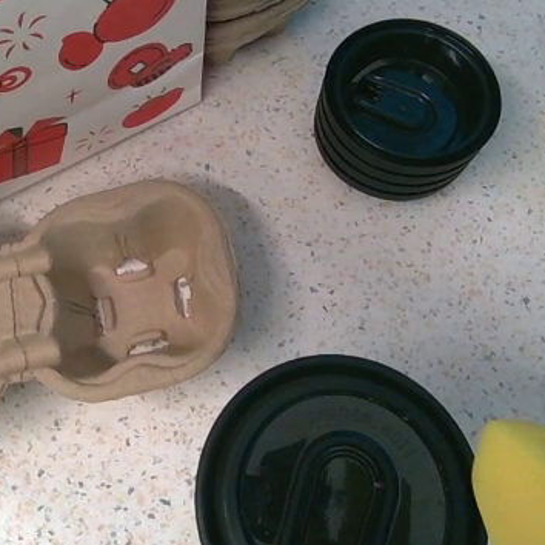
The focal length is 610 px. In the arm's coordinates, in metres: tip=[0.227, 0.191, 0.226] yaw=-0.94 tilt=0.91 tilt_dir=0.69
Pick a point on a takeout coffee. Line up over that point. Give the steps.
Takeout coffee: at (339, 484)
Where the gripper would land: (244, 483)
Error right in the image ≈ 0.028 m
Error up in the image ≈ -0.001 m
Image right, in the arm's axes = (cos(yaw), sin(yaw)) = (cos(-0.94), sin(-0.94)) = (0.590, -0.808)
Image up, in the arm's axes = (-sin(yaw), cos(yaw)) = (0.808, 0.590)
Move = error right × image right + error up × image up = 0.028 × (0.590, -0.808) + (-0.001) × (0.808, 0.590) = (0.016, -0.023) m
New position = tip + move = (0.227, 0.191) + (0.016, -0.023) = (0.243, 0.168) m
Length of the move = √(0.016² + (-0.023)²) = 0.028 m
Lined up before the move (within 0.02 m)? 0.028 ≥ 0.02, so no
